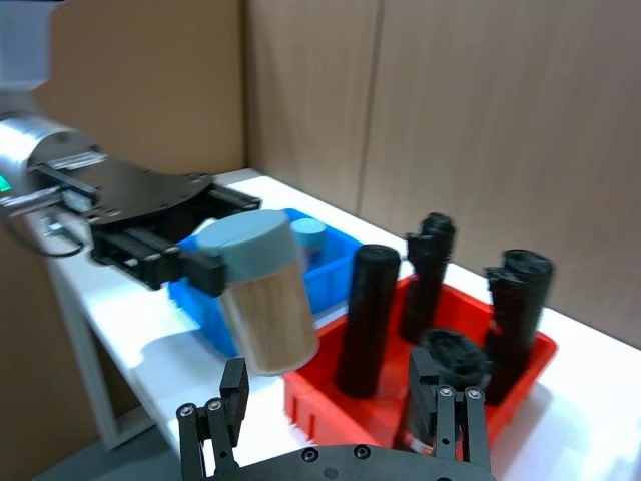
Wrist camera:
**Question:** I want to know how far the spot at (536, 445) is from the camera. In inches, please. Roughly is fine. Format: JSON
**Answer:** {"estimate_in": 15}

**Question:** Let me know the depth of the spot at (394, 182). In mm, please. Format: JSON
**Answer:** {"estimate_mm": 711}

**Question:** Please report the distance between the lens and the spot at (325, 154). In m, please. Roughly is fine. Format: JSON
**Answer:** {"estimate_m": 0.81}

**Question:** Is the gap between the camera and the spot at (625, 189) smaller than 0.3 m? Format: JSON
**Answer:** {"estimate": false}

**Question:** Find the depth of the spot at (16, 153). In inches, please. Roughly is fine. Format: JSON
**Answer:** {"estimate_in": 9}

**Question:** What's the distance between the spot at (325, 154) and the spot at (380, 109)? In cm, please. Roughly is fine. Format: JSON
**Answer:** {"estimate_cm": 17}

